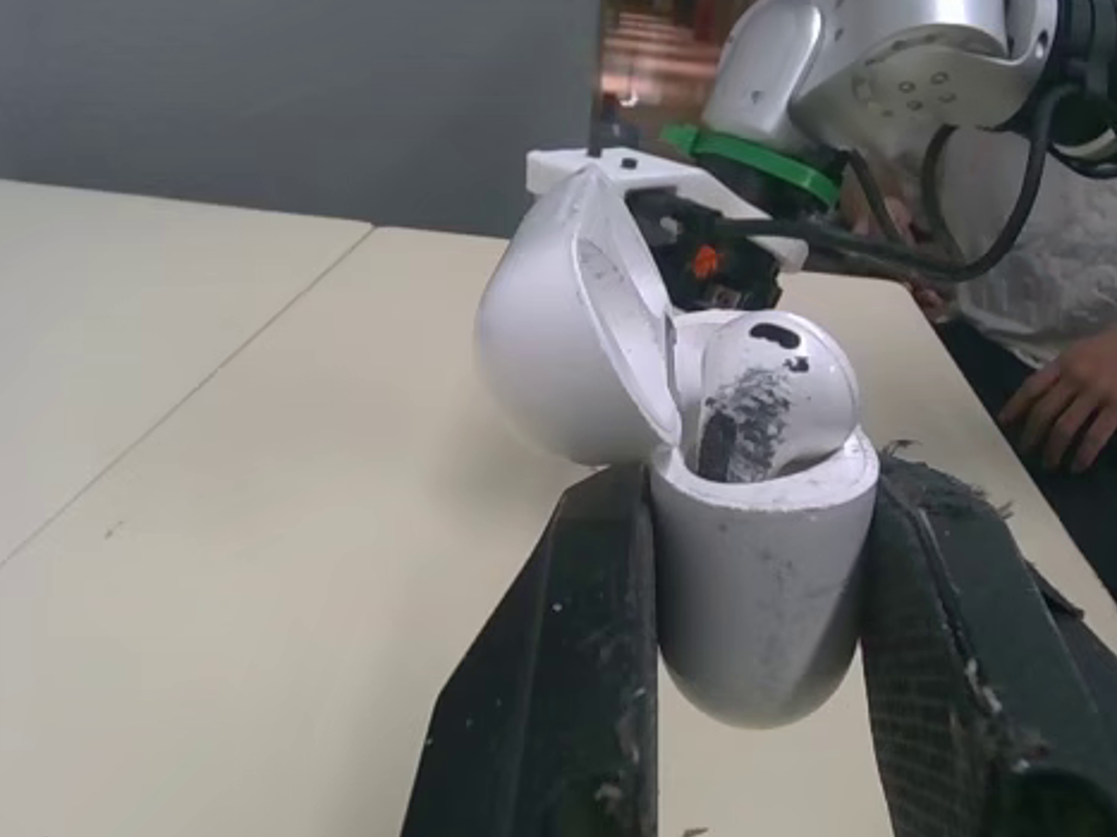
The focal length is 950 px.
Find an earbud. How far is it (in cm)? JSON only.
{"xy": [780, 383], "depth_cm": 8.3}
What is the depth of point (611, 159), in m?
0.37
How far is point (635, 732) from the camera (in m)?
0.06
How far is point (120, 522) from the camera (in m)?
0.33
